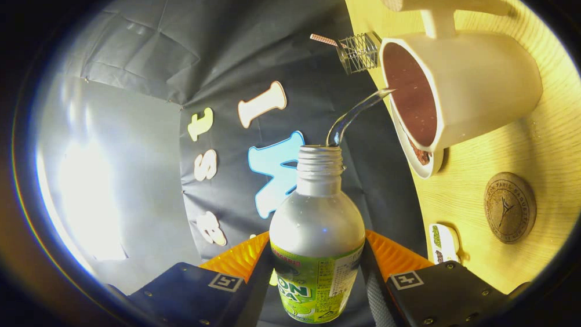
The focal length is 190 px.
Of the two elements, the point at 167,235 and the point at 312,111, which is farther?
the point at 167,235

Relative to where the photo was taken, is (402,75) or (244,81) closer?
(402,75)

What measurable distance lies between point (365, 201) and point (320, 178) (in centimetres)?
52.0

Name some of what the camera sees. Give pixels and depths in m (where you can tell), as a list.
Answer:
- white cup [463, 93]: 0.048 m
- pale wooden T-shaped stand [440, 0]
- wooden table [555, 142]
- white saucer [425, 162]: 0.251 m
- round brown coaster [509, 207]
- silver bottle [318, 229]: 0.094 m

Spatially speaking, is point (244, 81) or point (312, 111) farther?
point (244, 81)

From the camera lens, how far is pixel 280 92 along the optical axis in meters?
0.769

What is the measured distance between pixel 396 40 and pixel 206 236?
46.75 inches

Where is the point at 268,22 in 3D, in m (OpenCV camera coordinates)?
(-0.129, -0.706, 0.611)

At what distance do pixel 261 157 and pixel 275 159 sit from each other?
0.069m

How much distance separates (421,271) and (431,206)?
344mm

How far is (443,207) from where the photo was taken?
0.247m

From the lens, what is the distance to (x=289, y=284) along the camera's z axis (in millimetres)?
105

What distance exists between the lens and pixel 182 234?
1.034 metres

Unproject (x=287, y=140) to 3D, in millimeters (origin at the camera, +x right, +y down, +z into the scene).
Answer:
(-13, -100, 723)

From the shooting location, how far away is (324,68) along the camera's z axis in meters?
0.672

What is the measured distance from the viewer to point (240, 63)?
0.868m

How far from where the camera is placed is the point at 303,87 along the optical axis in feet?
2.337

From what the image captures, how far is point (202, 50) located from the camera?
2.577 ft
